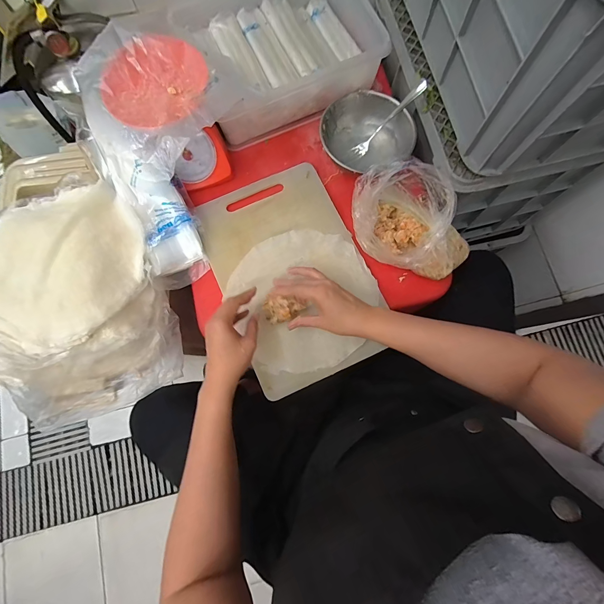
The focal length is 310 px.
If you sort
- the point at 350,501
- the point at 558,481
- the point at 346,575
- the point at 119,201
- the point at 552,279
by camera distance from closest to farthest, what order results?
the point at 558,481 → the point at 346,575 → the point at 350,501 → the point at 119,201 → the point at 552,279

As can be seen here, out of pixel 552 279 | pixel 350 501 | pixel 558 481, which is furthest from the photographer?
pixel 552 279

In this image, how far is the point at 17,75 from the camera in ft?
2.016

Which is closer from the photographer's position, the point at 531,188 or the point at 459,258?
the point at 459,258

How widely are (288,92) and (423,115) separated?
0.867 feet

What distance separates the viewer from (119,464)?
42.55 inches

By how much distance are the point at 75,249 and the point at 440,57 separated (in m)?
0.714

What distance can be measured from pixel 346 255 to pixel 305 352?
19.3 cm

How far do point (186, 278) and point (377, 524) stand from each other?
19.10 inches

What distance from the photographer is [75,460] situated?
1075 mm

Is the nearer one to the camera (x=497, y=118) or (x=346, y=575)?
(x=346, y=575)

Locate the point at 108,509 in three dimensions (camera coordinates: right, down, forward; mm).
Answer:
(-648, 696, 1041)

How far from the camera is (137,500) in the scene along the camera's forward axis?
1.063 m

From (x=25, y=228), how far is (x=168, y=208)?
0.229m

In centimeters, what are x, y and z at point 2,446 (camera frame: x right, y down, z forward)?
(-103.3, 49.9, 107.1)

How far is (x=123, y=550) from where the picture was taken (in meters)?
1.017

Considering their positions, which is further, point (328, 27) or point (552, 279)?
point (552, 279)

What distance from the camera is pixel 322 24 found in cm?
66.9

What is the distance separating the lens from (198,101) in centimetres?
48.1

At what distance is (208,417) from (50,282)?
1.097 ft

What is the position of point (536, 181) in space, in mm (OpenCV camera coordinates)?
(452, -233, 600)

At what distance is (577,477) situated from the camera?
0.728 feet

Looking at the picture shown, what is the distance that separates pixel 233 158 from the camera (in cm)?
64.7
